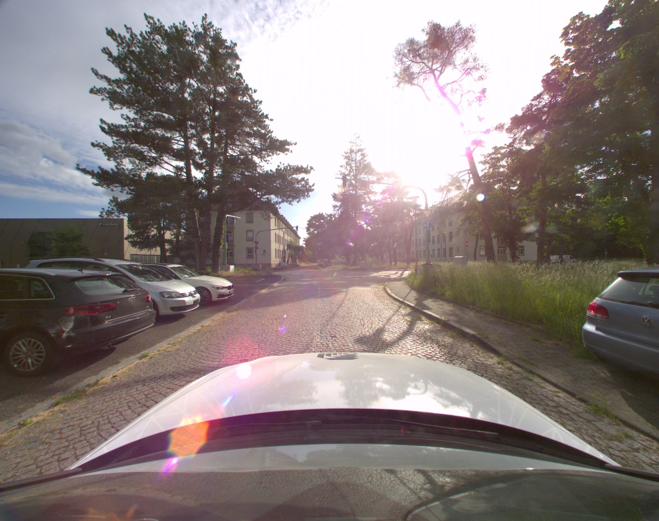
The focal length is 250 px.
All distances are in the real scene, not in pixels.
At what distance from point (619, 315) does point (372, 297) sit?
7.93m

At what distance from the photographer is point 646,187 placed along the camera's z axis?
1573cm

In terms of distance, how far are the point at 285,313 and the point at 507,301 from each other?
5964 mm

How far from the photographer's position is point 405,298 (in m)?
9.48

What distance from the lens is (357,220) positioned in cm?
4669

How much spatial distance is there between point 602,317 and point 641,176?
19414mm

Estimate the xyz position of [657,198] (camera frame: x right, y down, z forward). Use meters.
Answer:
(18.86, -3.50, 14.39)

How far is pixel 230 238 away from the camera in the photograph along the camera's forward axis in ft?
179

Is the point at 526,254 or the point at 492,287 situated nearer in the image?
the point at 492,287

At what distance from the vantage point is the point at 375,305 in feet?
27.7

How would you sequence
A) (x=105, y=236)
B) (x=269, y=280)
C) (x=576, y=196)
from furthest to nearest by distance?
(x=105, y=236)
(x=576, y=196)
(x=269, y=280)

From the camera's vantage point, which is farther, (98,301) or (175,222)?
(175,222)

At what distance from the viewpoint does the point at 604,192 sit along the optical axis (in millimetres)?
15527

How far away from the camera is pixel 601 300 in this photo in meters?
3.20

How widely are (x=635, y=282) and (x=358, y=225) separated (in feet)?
139

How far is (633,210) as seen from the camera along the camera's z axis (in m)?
14.9

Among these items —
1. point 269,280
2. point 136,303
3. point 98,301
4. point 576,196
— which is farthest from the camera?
point 576,196

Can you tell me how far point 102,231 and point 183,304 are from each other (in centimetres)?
5888

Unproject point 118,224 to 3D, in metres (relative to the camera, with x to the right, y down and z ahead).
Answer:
(-41.91, -6.65, 48.03)

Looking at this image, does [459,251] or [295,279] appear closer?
[295,279]

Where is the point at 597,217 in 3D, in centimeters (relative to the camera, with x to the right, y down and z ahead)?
(1764, -278, 1652)

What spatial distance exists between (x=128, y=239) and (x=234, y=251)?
668 inches

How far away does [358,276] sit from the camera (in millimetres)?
24296
